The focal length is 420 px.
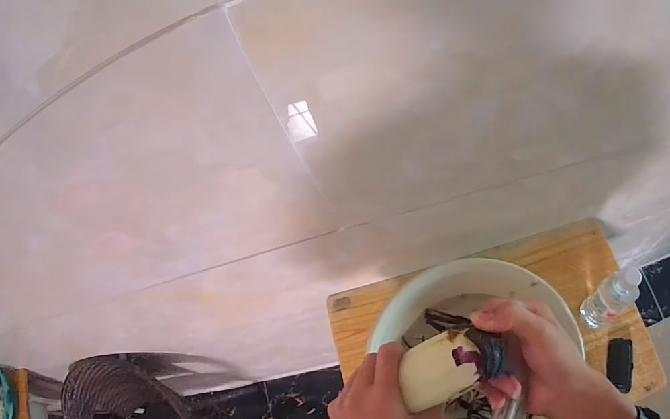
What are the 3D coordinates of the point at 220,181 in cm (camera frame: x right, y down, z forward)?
(-13.9, -3.3, 48.4)

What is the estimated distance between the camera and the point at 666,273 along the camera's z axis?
4.351 feet

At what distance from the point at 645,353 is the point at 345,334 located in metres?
0.61

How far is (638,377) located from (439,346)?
600 mm

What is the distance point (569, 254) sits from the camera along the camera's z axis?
0.74m

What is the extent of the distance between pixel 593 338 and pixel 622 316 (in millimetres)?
80

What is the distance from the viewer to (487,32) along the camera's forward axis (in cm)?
34.1

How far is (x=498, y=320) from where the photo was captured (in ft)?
0.97

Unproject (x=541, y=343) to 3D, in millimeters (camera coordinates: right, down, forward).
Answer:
(158, 107, 284)

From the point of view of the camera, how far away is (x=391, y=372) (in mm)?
323

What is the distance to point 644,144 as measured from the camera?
0.56 m

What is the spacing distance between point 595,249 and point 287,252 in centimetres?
61.3

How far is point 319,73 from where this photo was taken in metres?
0.36

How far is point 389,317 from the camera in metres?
0.68

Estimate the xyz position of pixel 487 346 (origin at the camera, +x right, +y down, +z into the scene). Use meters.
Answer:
(0.109, 0.102, 0.278)

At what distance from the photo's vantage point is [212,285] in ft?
2.40
